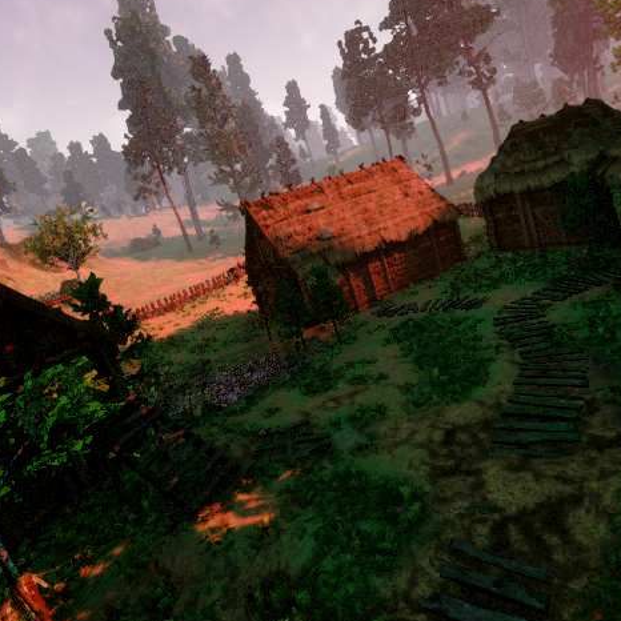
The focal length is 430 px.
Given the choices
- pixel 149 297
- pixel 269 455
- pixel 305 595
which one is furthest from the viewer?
pixel 149 297

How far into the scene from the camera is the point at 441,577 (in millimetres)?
6524

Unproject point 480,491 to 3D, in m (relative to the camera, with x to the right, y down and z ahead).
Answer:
(2.95, 3.12, 7.87)

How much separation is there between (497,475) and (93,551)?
830 cm

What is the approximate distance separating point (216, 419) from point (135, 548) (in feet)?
22.2

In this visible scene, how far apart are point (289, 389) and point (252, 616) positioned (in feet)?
30.6

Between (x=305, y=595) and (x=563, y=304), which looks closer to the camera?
(x=305, y=595)

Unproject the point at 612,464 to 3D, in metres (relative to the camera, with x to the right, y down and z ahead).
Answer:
(5.05, 2.55, 7.63)

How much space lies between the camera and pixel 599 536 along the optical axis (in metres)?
6.41

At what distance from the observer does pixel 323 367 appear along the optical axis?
17.1 m

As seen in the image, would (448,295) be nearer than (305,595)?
No

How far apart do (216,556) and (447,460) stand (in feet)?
15.8

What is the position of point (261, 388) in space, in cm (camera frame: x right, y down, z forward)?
(-198, 309, 1739)

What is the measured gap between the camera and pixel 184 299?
1465 inches

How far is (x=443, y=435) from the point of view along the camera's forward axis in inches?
393

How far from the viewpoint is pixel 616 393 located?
952cm

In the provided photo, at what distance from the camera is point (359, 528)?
7678 millimetres

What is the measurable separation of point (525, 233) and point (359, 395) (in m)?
15.8

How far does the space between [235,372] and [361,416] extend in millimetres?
12058

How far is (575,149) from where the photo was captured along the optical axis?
19.6 metres

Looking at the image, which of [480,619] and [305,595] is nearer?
[480,619]

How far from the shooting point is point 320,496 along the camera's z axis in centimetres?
883

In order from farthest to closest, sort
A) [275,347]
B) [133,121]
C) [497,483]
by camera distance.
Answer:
[133,121] → [275,347] → [497,483]
